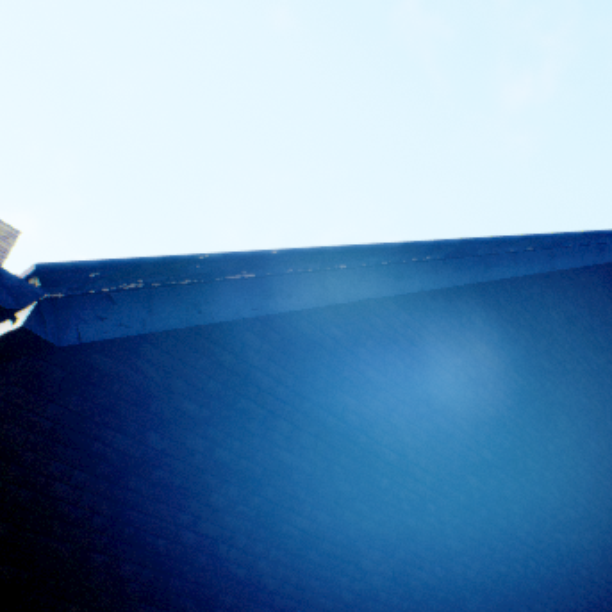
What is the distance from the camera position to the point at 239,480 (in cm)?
346

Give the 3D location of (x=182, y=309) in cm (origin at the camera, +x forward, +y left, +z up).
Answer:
(284, 57, -3)

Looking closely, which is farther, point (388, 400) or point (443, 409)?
point (443, 409)

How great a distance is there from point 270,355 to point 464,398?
78.5 inches

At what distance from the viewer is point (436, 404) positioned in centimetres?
457

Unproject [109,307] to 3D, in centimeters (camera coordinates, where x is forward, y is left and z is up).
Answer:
(264, 84, -2)

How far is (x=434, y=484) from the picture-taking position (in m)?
4.43

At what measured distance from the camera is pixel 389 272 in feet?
12.2

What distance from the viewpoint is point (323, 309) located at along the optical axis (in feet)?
13.2

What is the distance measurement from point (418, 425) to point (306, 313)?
4.44ft

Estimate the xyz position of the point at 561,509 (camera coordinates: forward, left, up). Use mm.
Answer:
(5463, -2606, -2081)

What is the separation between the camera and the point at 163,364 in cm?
329

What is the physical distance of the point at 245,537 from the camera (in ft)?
11.2

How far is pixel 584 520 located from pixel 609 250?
2890mm

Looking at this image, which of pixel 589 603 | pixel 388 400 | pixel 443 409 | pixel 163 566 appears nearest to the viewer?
pixel 163 566

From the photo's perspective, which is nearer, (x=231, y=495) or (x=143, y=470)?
(x=143, y=470)

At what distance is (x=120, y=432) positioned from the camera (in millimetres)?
3105

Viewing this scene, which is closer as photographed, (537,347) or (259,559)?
(259,559)

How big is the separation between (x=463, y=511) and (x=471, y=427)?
704mm

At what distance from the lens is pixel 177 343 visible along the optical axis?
336cm

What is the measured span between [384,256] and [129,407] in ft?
5.63

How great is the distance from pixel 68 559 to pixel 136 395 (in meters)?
0.84

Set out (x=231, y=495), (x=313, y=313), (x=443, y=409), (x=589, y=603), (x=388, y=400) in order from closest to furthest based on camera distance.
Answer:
1. (x=231, y=495)
2. (x=313, y=313)
3. (x=388, y=400)
4. (x=443, y=409)
5. (x=589, y=603)
